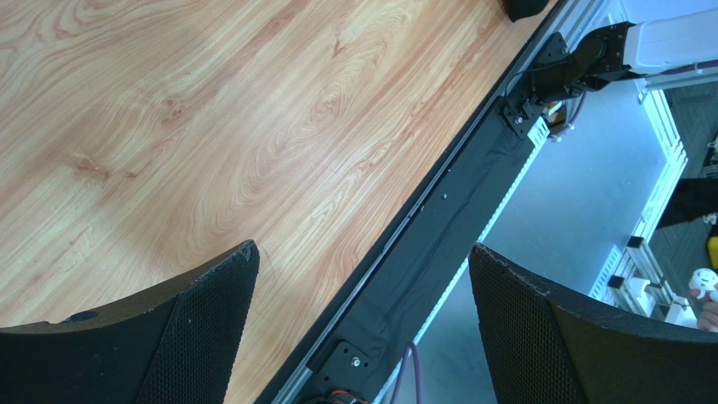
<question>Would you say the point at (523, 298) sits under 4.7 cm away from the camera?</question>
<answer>no</answer>
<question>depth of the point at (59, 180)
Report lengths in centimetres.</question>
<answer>31.3 cm.</answer>
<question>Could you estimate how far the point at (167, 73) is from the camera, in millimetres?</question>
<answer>Looks like 346 mm.</answer>
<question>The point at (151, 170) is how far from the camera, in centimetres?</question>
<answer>It's roughly 34.7 cm from the lens.</answer>
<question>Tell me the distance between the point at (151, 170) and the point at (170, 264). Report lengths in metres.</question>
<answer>Approximately 0.094 m.</answer>
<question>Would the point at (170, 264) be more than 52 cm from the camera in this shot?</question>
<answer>no</answer>
